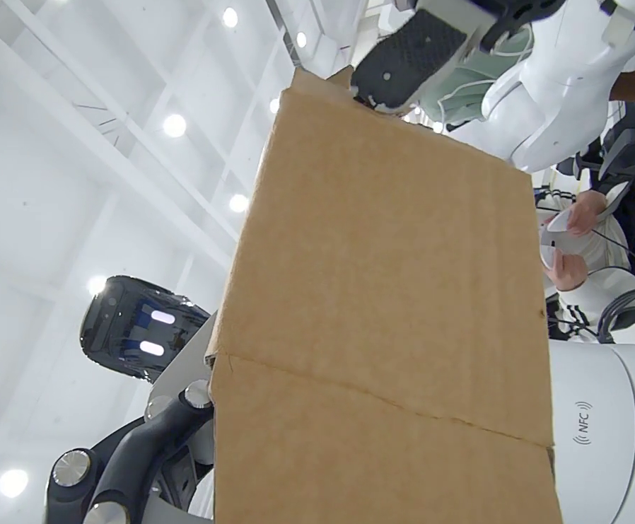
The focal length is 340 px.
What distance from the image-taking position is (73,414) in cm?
394.0

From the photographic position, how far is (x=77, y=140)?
3.523 m

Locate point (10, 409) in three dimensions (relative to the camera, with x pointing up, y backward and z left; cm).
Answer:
(-181.7, -333.7, 380.0)

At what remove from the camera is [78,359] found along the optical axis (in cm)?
394.7

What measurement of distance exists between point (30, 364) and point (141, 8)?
15.902 feet

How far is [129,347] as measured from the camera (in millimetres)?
463

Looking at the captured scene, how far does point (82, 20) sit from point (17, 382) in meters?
4.503

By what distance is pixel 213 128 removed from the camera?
539.3cm

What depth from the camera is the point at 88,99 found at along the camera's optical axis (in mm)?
3801

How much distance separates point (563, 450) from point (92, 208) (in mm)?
4981

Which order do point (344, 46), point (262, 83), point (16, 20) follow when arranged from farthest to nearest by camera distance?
point (344, 46) > point (262, 83) > point (16, 20)

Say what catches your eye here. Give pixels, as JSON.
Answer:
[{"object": "broad creased panel", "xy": [380, 356]}]

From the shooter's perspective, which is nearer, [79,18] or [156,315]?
[156,315]

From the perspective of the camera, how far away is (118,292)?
1.545ft

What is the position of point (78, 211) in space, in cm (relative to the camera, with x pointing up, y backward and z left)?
(67.1, -387.9, 309.1)

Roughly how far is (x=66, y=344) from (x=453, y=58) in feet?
16.850

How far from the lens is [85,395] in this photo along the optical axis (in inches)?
159.78

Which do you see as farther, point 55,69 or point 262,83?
point 262,83
